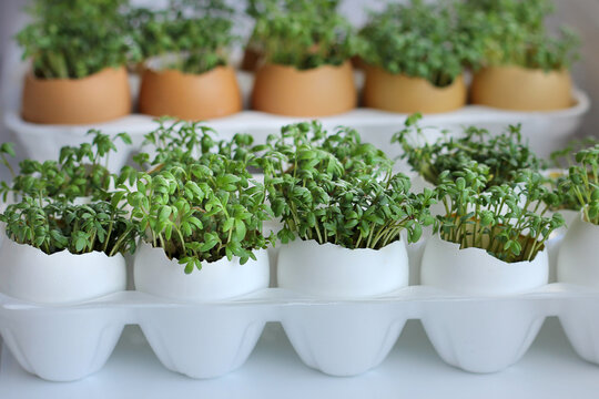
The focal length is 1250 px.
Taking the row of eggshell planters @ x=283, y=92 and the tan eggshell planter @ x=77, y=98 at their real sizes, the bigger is the row of eggshell planters.
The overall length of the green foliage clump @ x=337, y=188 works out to two inches.
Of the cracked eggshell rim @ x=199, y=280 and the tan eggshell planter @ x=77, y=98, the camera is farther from the tan eggshell planter.
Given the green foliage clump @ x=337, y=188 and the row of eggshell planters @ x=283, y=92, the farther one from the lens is the row of eggshell planters.
